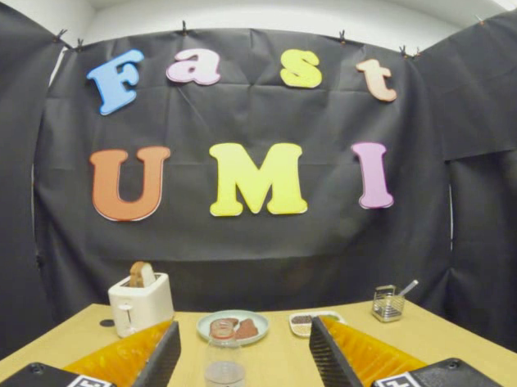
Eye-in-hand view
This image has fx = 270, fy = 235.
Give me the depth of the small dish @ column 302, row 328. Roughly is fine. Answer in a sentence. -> It's about 611 millimeters away.
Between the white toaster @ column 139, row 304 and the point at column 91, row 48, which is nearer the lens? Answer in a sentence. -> The white toaster @ column 139, row 304 is closer.
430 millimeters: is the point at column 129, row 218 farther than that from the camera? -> Yes
